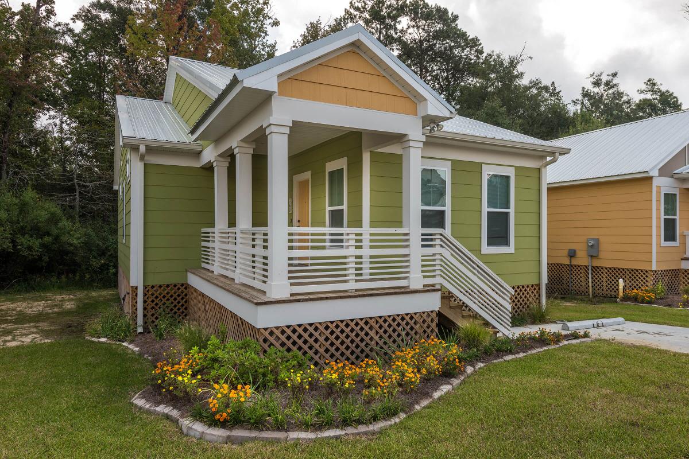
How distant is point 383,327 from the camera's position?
579cm

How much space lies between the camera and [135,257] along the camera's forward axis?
8102mm

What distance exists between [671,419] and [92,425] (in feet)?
17.1

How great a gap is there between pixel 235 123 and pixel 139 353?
146 inches

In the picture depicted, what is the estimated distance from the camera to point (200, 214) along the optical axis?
8.73 m

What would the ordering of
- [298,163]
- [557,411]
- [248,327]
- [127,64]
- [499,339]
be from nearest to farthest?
[557,411]
[248,327]
[499,339]
[298,163]
[127,64]

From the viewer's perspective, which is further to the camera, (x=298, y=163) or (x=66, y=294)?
(x=66, y=294)

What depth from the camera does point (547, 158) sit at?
9375 mm

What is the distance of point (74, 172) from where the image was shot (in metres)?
17.6

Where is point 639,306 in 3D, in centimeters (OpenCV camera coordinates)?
(686, 178, 1051)

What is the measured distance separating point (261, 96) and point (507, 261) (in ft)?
19.6

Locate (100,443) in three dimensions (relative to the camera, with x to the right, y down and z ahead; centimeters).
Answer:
(-204, 179, 378)

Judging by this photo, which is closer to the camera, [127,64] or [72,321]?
[72,321]

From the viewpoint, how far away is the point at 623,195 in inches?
463

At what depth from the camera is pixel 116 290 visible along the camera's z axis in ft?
48.9

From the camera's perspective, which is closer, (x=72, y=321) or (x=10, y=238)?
(x=72, y=321)

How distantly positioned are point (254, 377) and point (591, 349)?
15.5 feet

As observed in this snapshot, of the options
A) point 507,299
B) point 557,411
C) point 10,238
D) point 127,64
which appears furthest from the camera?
point 127,64

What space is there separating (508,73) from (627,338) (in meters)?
23.6

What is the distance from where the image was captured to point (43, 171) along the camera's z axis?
17.8m

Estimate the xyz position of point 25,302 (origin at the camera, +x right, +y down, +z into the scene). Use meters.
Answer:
(-8.47, 1.93, 12.02)

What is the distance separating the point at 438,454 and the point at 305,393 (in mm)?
1500

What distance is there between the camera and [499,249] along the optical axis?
8844mm
